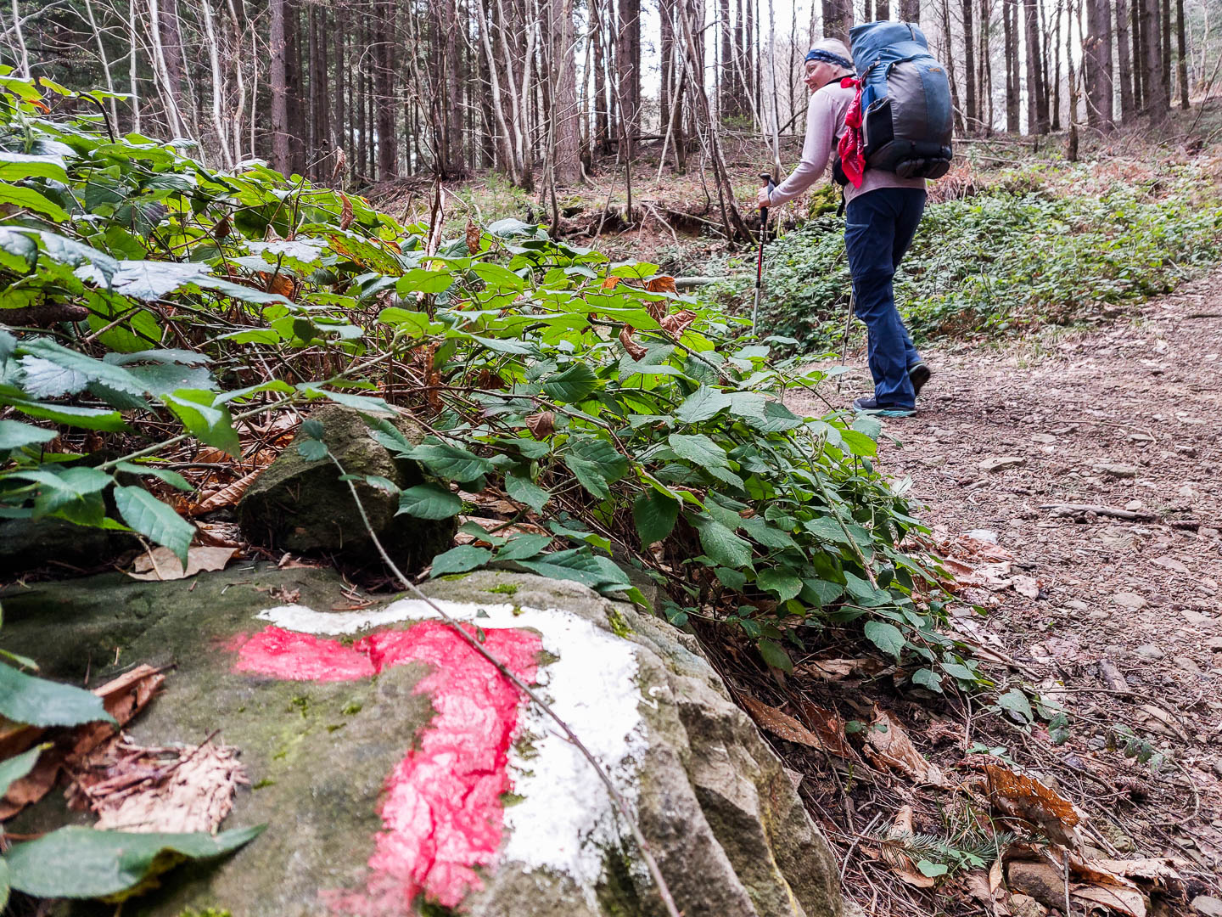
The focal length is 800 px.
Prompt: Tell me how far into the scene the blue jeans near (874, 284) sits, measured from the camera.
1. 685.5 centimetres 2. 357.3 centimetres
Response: 2

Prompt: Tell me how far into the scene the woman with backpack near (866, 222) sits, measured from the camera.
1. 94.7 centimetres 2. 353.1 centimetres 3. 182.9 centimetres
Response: 2

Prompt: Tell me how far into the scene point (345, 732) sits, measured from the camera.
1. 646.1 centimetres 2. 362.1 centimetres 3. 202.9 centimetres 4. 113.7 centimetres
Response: 4

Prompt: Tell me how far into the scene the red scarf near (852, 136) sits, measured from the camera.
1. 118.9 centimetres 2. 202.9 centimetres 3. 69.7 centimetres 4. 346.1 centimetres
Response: 4

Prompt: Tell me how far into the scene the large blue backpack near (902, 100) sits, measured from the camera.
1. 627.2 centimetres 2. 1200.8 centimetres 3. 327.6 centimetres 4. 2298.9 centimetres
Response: 3

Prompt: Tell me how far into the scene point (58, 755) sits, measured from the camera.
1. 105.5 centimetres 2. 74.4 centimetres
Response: 1

